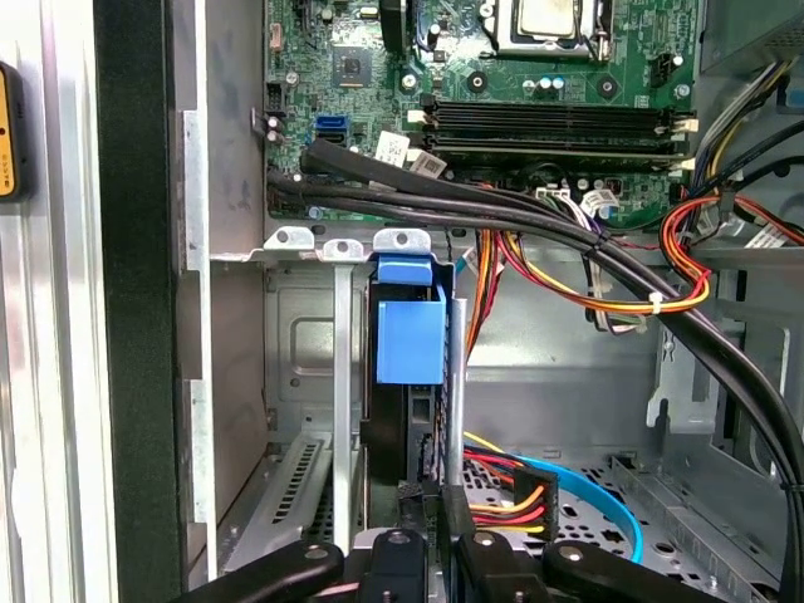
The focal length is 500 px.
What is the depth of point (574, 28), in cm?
27.3
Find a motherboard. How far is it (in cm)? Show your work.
Pixel: (532, 94)
Edges: (265, 113), (690, 113)
Apparent size = 690 − 265 = 425 px
Physical size ≈ 23.6 cm
Distance = focal length × physical size / apparent size = 500 × 23.6 / 425 = 27.8 cm
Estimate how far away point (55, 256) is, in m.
0.305
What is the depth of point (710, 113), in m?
0.294
